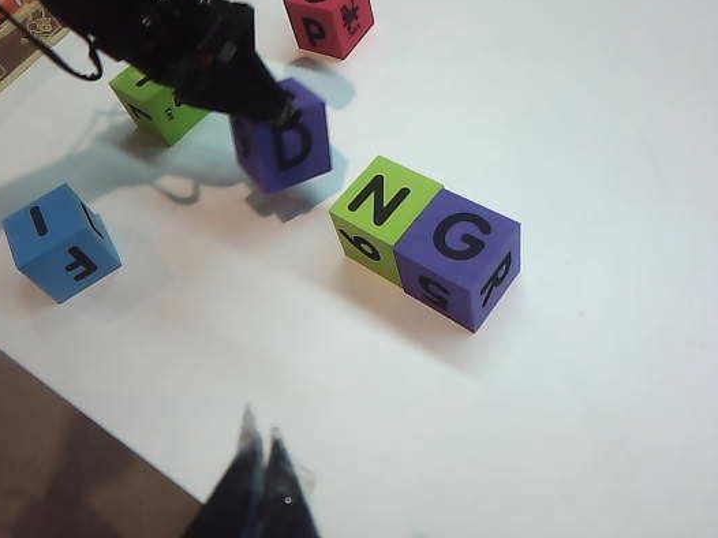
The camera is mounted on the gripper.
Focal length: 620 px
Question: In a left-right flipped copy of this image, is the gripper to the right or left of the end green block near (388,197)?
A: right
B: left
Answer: A

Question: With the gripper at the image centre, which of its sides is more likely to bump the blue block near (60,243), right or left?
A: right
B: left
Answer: B

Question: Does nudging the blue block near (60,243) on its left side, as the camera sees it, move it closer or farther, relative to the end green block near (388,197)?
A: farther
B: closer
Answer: B

